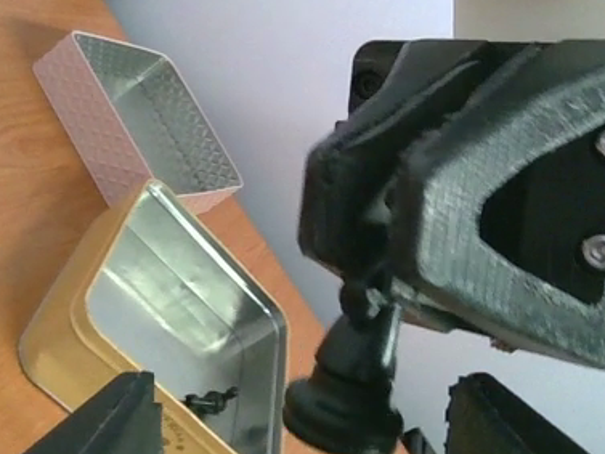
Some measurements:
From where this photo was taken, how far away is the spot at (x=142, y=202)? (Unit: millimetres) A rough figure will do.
492
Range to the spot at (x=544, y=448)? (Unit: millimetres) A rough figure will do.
69
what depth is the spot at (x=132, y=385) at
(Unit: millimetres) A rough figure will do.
85
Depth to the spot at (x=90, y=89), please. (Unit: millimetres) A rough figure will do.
515
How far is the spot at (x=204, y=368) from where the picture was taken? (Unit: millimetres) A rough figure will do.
523
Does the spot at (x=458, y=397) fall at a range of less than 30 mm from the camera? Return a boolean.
False
